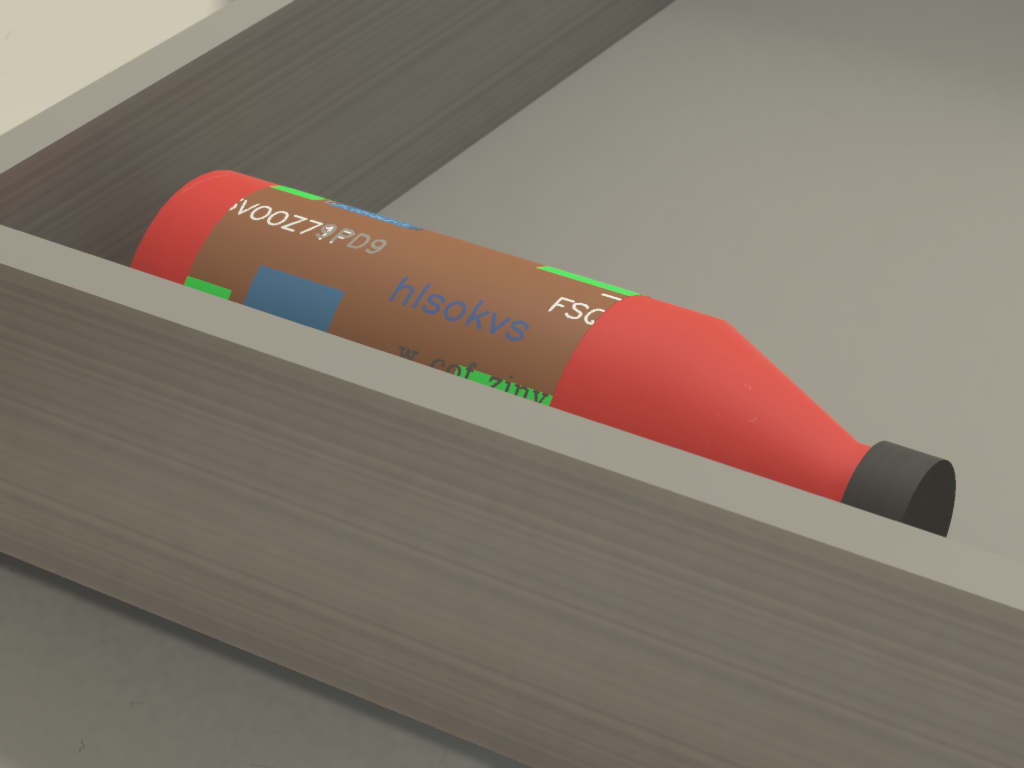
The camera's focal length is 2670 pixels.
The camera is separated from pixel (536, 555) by 0.490 meters.
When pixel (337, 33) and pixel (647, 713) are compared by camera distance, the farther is pixel (337, 33).
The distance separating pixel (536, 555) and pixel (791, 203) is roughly 0.239 meters.
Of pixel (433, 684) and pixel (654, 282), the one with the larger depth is pixel (654, 282).
